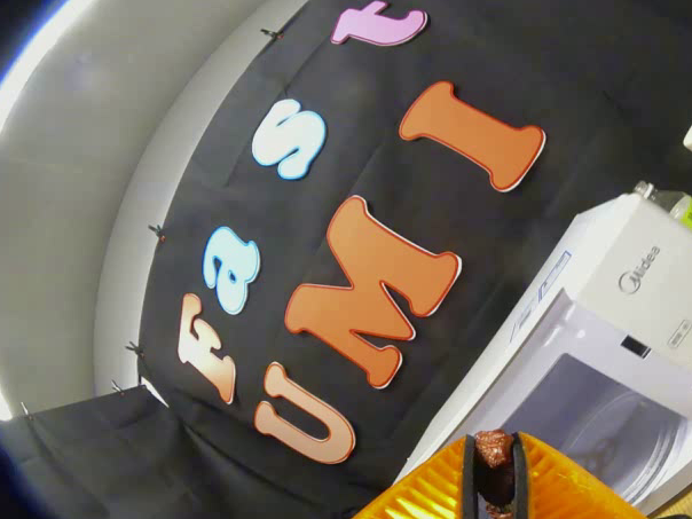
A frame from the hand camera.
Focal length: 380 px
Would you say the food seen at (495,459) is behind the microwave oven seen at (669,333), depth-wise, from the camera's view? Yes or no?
no
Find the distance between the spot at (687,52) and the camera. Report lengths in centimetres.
About 40.2 cm from the camera.
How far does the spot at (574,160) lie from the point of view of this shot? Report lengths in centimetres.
Looks like 56.6 cm.
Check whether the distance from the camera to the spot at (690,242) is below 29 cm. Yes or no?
yes
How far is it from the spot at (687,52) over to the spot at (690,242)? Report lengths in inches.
Somewhere around 29.7 in.
